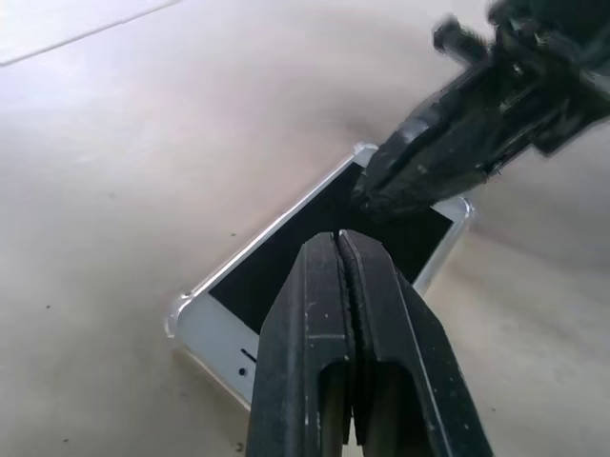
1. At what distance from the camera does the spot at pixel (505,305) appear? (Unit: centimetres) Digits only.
13.9
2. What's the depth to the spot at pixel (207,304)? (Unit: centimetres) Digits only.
12.1
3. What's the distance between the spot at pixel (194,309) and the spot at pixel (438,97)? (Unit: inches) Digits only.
4.3
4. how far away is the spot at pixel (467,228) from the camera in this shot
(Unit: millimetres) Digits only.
155
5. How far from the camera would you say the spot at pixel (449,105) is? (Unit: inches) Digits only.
4.9
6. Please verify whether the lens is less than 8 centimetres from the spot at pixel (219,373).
no
